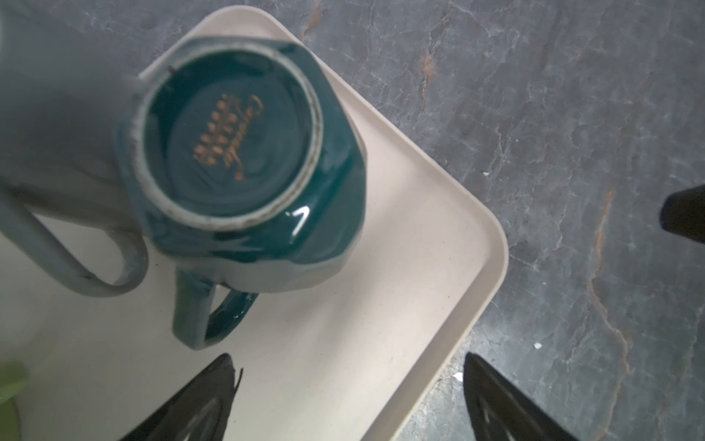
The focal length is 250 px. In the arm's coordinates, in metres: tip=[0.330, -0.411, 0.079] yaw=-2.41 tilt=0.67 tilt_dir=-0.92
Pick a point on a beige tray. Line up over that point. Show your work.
Beige tray: pixel (341, 350)
Going straight down, the gripper lands at: (343, 327)
Offset right in the picture ≈ -0.001 m
Offset up in the picture ≈ -0.014 m
Picture right, in the arm's axes = (cos(yaw), sin(yaw)) = (cos(-2.41), sin(-2.41)) = (-0.744, -0.668)
Picture up, in the arm's axes = (-sin(yaw), cos(yaw)) = (0.668, -0.744)
Move = offset right × picture right + offset up × picture up = -0.001 × (-0.744, -0.668) + (-0.014) × (0.668, -0.744) = (-0.009, 0.011) m
Goal = tip + move = (0.330, -0.411) + (-0.009, 0.011) = (0.321, -0.400) m
Distance to move = √((-0.009)² + 0.011²) = 0.014 m
Already lined up (within 0.02 m)? 0.014 < 0.02, so yes
